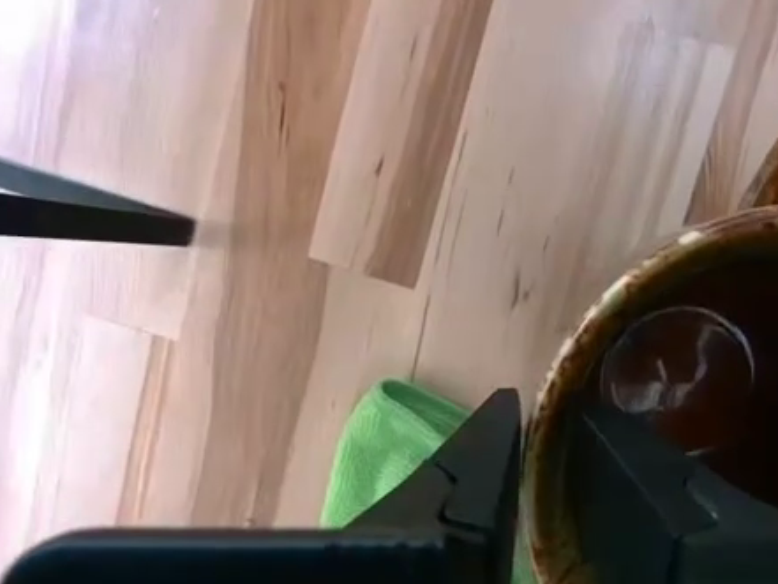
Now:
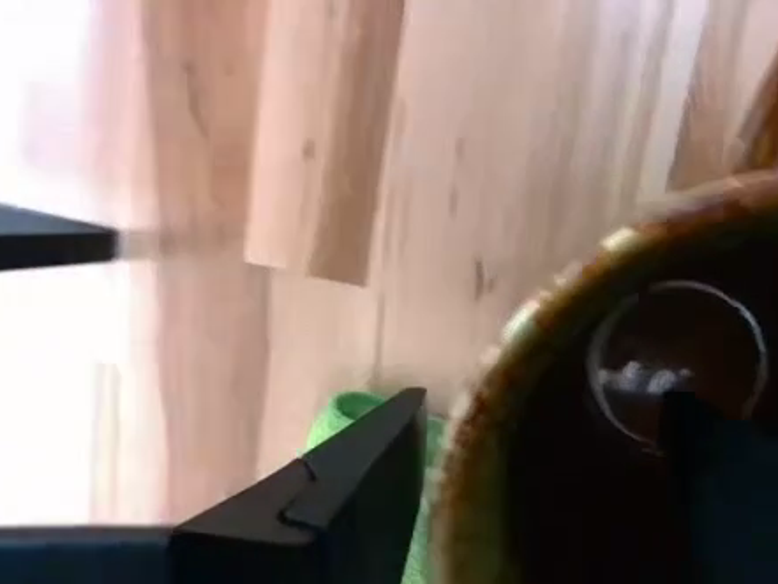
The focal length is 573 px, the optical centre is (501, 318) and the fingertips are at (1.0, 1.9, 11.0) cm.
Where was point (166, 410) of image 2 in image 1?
[214, 384]
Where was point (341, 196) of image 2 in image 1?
[402, 209]
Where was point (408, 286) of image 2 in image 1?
[452, 292]
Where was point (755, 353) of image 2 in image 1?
[751, 365]
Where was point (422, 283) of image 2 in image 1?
[465, 289]
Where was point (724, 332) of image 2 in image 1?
[720, 353]
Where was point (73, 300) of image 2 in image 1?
[142, 277]
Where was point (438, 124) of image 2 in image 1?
[494, 156]
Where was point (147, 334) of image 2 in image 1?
[208, 313]
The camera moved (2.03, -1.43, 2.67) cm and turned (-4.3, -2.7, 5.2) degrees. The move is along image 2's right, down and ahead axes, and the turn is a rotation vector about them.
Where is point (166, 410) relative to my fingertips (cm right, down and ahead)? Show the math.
In image 1: (214, 384)
Lens distortion: small
Corrected for the turn = (214, 384) rotated by (4.3, 2.7, -5.2) degrees = (254, 364)
Shift in x = 254 − 166 = 88 px
Pixels from centre = 254 − 501 = -247 px
Depth = (focal length × move right − pixels from centre × move ahead) ÷ shift = (573 × 2.03 − (-247) × 2.67) ÷ 88 = (1163.19 − (-659.49)) ÷ 88 = 1822.68 ÷ 88 = 20.7 cm
Right of the camera = (x − centre x) × depth ÷ focal length = (166 − 501) × 20.7 ÷ 573 = -12.1 cm
Down from the camera = (y − centre y) × depth ÷ focal length = (410 − 318) × 20.7 ÷ 573 = 3.3 cm
Offset = (right, down, depth) − fingertips = (-12.1, 3.3, 20.7) − (1.0, 1.9, 11.0) = (-13.1, 1.4, 9.7) cm
Between the fingers? no
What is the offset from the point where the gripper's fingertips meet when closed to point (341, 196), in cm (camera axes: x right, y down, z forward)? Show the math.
In image 1: (402, 209)
Lens distortion: small
Corrected for the turn = (402, 209) rotated by (4.3, 2.7, -5.2) degrees = (417, 173)
Shift in x = 417 − 341 = 76 px
Pixels from centre = 417 − 501 = -84 px
Depth = (focal length × move right − pixels from centre × move ahead) ÷ shift = (573 × 2.03 − (-84) × 2.67) ÷ 76 = (1163.19 − (-224.28)) ÷ 76 = 1387.47 ÷ 76 = 18.3 cm
Right of the camera = (x − centre x) × depth ÷ focal length = (341 − 501) × 18.3 ÷ 573 = -5.1 cm
Down from the camera = (y − centre y) × depth ÷ focal length = (196 − 318) × 18.3 ÷ 573 = -3.9 cm
Offset = (right, down, depth) − fingertips = (-5.1, -3.9, 18.3) − (1.0, 1.9, 11.0) = (-6.1, -5.8, 7.3) cm
Between the fingers? no
